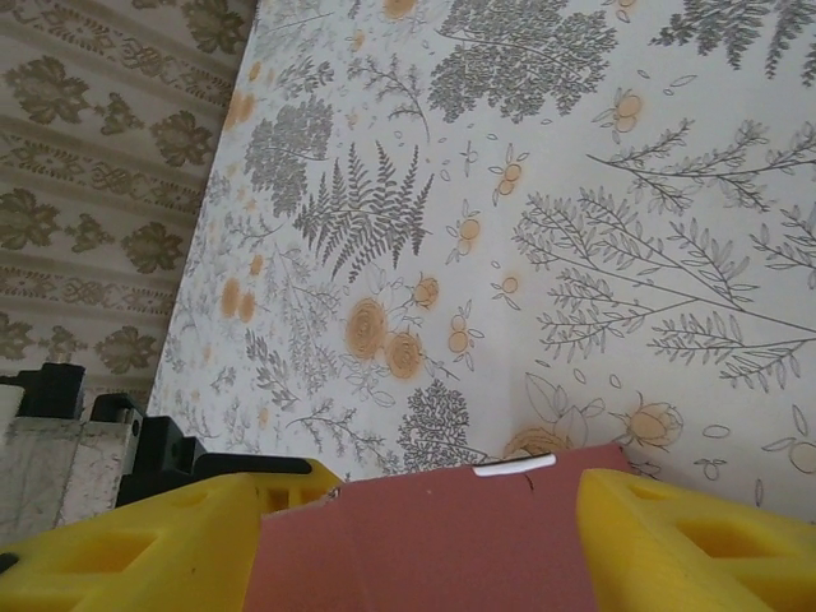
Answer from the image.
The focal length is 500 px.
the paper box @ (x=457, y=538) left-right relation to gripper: right
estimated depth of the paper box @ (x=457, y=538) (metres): 0.129
